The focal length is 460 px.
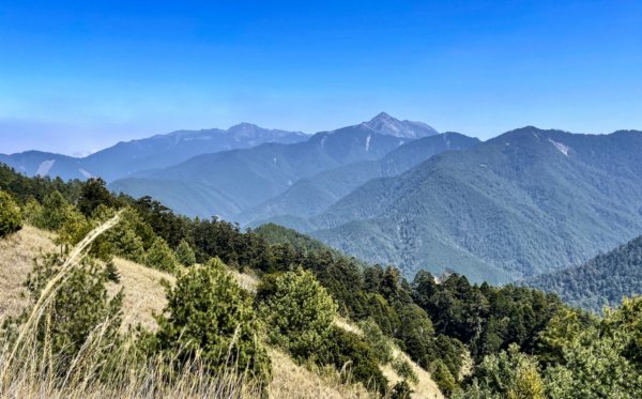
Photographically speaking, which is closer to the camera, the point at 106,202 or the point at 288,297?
the point at 288,297

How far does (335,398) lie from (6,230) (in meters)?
23.0

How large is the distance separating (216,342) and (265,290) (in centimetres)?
2950

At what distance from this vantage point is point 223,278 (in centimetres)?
1388

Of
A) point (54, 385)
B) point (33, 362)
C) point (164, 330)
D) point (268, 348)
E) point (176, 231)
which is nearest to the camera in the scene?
point (33, 362)

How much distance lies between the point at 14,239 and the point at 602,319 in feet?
154

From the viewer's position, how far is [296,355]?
28531 millimetres

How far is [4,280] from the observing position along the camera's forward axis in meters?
17.3

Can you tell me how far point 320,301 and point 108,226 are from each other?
30179 millimetres

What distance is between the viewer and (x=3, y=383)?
346 centimetres

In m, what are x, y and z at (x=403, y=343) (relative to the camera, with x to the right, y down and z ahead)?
(12.33, 21.47, 68.56)

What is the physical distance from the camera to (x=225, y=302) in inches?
527

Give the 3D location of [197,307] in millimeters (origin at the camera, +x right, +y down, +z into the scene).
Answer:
(-3483, 3046, 13000)

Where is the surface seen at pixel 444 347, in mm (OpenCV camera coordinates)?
(20830, 24888, 77750)

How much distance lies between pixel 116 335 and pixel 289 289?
26.3 meters

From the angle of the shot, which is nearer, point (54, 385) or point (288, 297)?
point (54, 385)

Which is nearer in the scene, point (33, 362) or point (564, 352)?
point (33, 362)

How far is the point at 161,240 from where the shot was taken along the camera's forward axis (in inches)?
1832

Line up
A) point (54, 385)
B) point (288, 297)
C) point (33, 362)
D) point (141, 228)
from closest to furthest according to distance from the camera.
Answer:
point (33, 362) < point (54, 385) < point (288, 297) < point (141, 228)

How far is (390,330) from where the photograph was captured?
75.1m

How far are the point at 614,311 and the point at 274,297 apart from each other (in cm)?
3271

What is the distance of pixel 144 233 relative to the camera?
48188mm

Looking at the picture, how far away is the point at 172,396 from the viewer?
4094 millimetres
